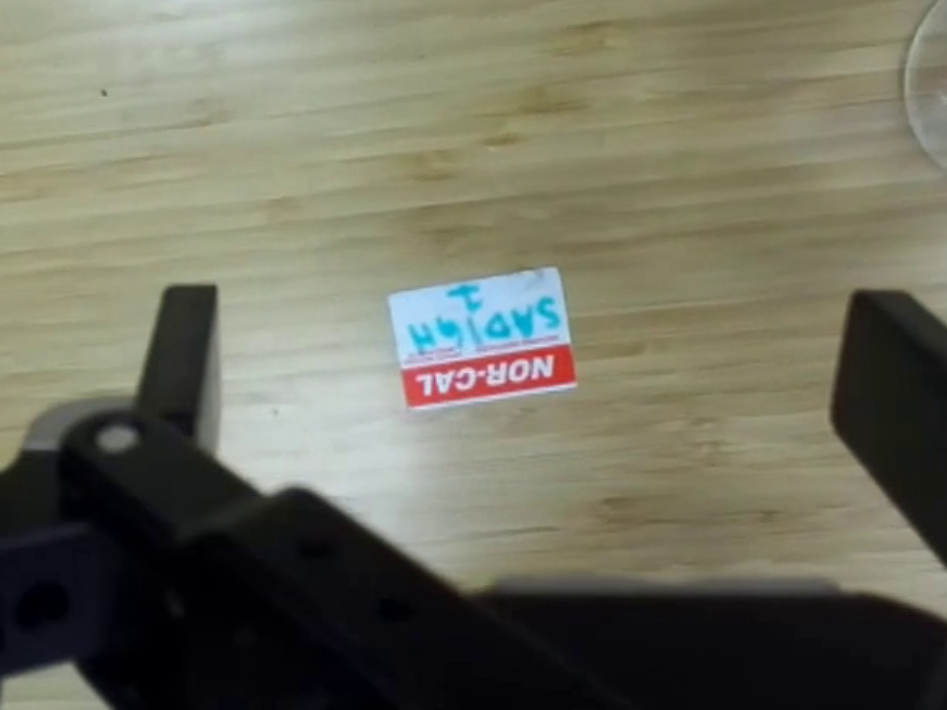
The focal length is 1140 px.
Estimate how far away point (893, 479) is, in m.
0.147
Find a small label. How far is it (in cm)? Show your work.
Location: (484, 328)
Endpoints: (398, 353), (567, 326)
Size in the image = sqrt((567 - 398)^2 + (353 - 326)^2) = 171 px
True size: about 5.1 cm
Depth = focal length * true size / size in the image = 1140 * 5.1 / 171 = 34.0 cm
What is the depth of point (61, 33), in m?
0.328
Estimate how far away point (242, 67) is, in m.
0.326
